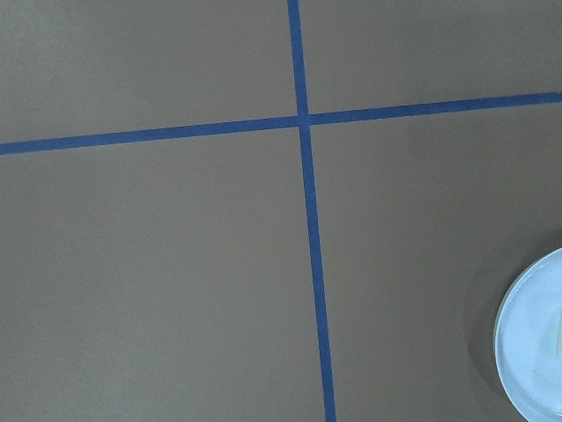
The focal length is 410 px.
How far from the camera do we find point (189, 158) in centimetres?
36.9

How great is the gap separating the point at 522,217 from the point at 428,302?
115 millimetres

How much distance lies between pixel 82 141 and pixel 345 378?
32.4 cm

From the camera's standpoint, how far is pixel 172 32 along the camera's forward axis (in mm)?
364

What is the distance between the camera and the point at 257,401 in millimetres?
380

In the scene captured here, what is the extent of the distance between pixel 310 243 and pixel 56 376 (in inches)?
10.46

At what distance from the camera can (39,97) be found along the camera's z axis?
0.37m

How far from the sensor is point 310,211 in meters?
0.37

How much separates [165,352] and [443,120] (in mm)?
331

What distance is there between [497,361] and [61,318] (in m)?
0.40

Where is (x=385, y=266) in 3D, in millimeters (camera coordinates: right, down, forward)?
(95, 49, 375)

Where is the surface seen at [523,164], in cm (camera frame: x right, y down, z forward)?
(22.0, -4.4, 37.0)

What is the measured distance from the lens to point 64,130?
36.8 centimetres

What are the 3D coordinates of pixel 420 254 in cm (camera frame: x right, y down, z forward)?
(12.7, 3.8, 37.4)

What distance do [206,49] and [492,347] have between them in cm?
37.7

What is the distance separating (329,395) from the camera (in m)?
0.38

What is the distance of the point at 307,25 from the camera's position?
0.36 meters

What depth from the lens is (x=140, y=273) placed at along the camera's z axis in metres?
0.37
